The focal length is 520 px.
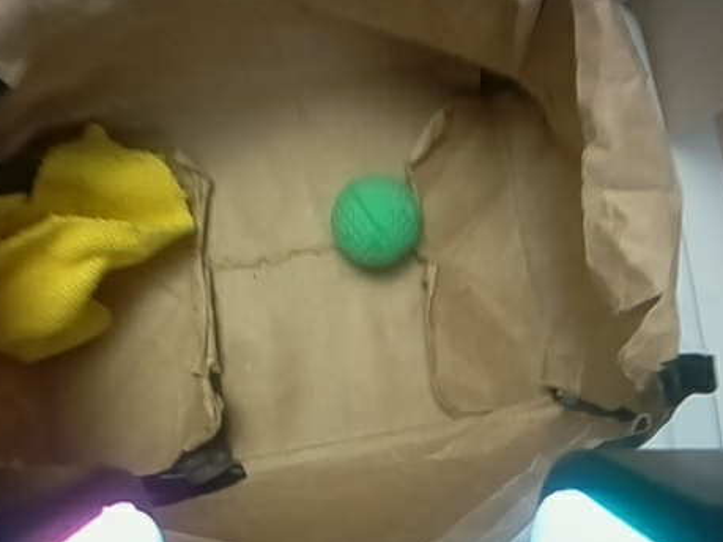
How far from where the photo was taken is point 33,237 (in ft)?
0.635

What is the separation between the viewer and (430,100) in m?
0.281

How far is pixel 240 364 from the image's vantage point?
0.828ft

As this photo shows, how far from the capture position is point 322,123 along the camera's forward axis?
27.4 centimetres

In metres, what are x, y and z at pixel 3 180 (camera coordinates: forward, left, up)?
(0.235, 0.170, 0.045)

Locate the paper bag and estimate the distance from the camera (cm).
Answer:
(607, 153), 16.7 cm

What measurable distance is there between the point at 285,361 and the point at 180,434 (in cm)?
6.2

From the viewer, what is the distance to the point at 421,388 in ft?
0.854

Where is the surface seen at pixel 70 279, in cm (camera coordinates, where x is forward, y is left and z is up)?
(20.0, 11.7, -0.3)

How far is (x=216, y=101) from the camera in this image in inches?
10.38

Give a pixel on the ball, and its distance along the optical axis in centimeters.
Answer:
(374, 222), 24.7 centimeters

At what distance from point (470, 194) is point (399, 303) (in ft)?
0.221

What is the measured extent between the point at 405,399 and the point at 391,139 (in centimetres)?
13.4

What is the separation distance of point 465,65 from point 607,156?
0.444 ft

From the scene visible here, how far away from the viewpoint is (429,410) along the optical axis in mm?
259

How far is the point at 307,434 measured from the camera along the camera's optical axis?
0.250 m

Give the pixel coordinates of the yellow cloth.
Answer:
(48, 256)
